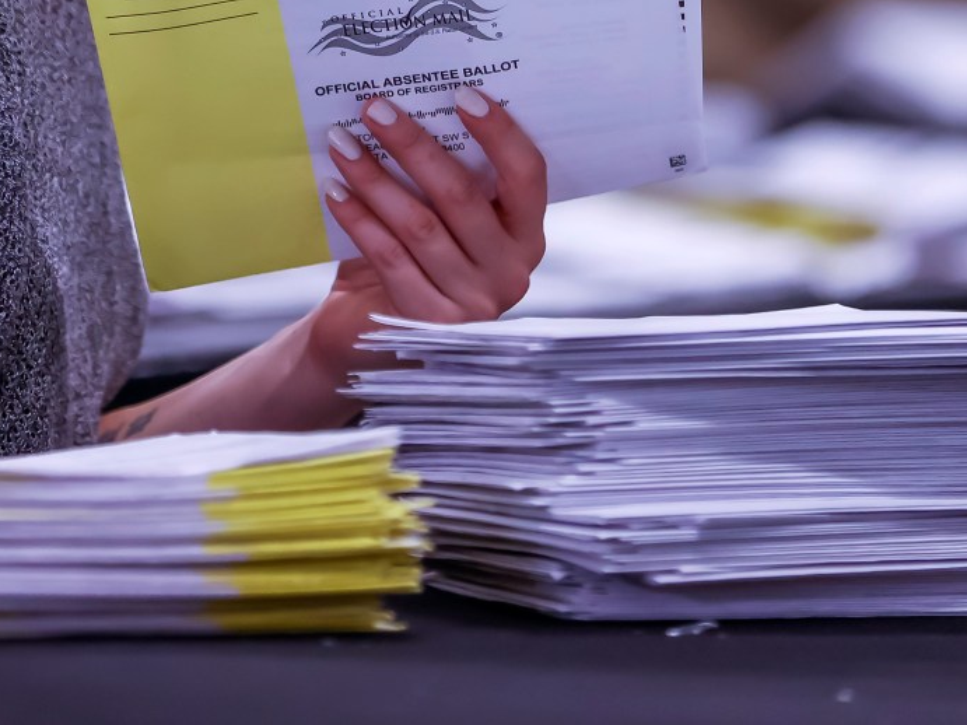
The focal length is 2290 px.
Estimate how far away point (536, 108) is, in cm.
90.1
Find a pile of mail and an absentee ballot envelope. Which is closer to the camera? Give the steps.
Pile of mail: at (747, 463), depth ≈ 75.9 cm
Absentee ballot envelope: at (400, 44), depth ≈ 86.9 cm
Comparison: 75.9 < 86.9
Closer: pile of mail
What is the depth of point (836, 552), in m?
0.752
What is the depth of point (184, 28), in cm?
85.5
